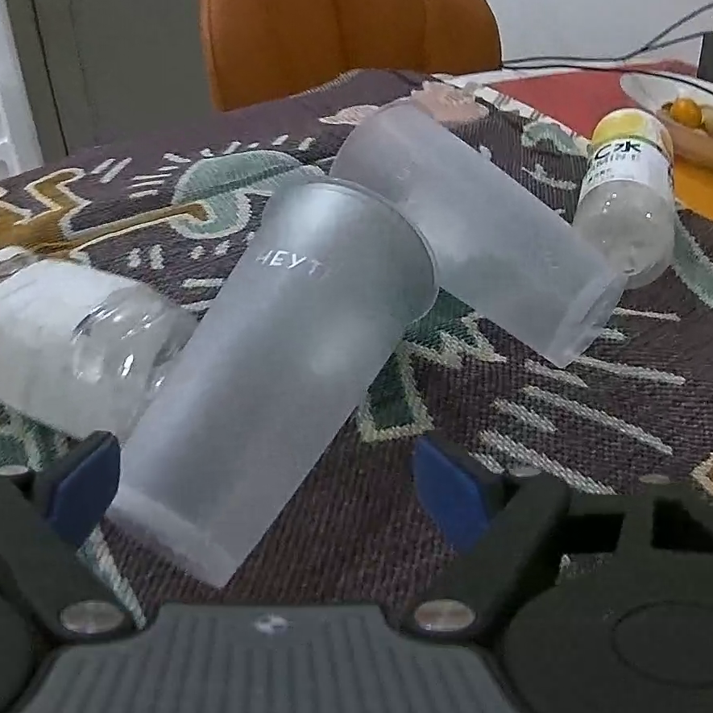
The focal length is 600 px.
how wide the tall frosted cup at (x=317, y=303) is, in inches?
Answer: 2.5
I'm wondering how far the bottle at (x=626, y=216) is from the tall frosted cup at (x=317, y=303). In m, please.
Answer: 0.185
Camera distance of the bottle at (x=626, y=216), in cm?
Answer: 27.3
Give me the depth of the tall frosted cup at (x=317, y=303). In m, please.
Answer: 0.216
